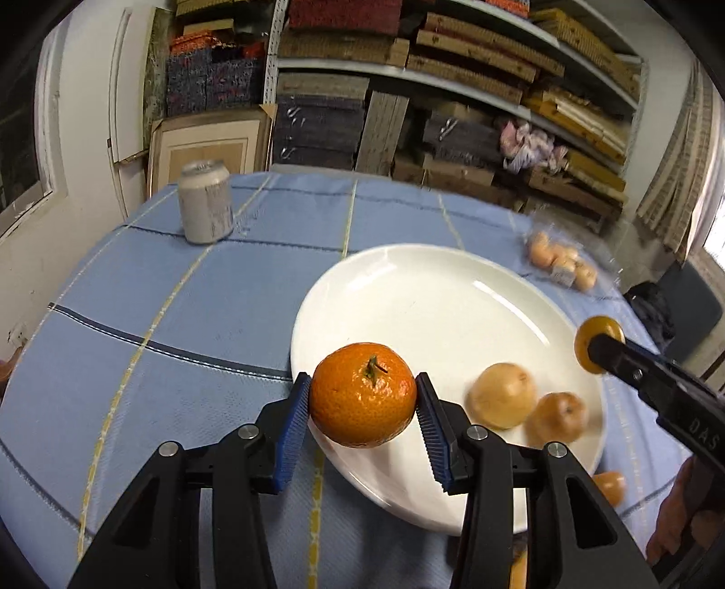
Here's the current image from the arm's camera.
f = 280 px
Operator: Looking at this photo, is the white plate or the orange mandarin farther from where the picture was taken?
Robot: the white plate
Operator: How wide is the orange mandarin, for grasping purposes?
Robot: ~1.7 inches
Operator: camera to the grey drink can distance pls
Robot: ~9.9 inches
